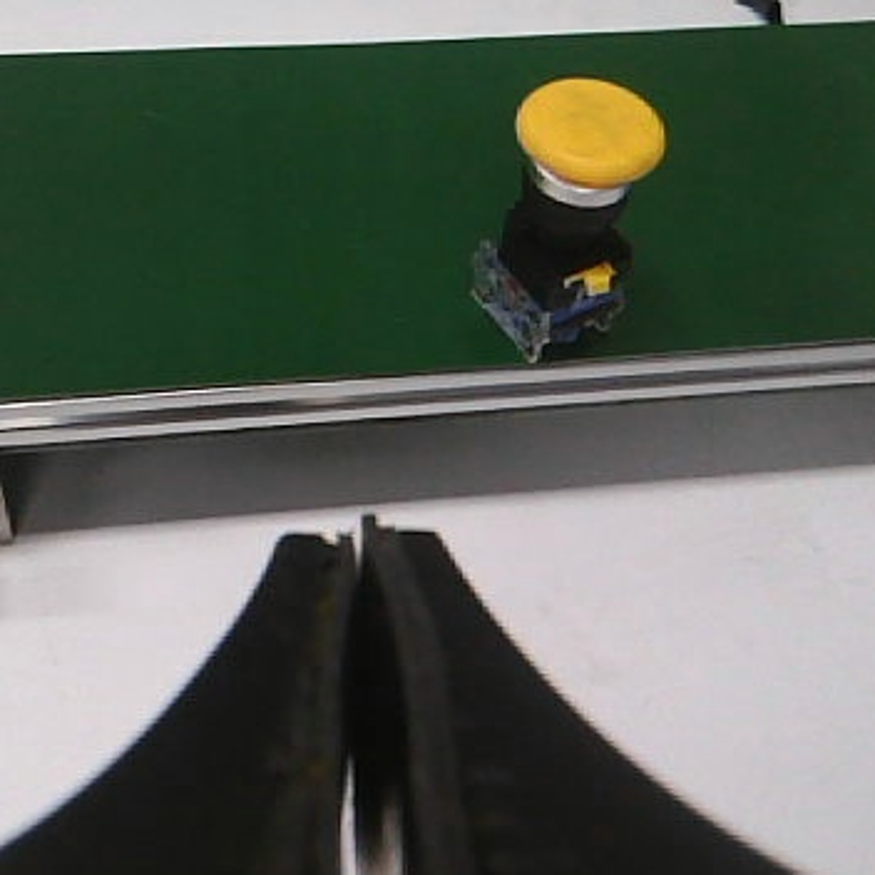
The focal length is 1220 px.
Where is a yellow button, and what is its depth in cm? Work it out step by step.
Pixel: (585, 128)
Endpoints: (518, 132), (664, 132)
Span in pixels = 664 - 518 = 146 px
Physical span ≈ 3.8 cm
Distance = focal length · physical span / span in pixels = 1220 · 3.8 / 146 = 31.8 cm
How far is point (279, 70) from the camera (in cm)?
42.9
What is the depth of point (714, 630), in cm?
38.2
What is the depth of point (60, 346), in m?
0.349
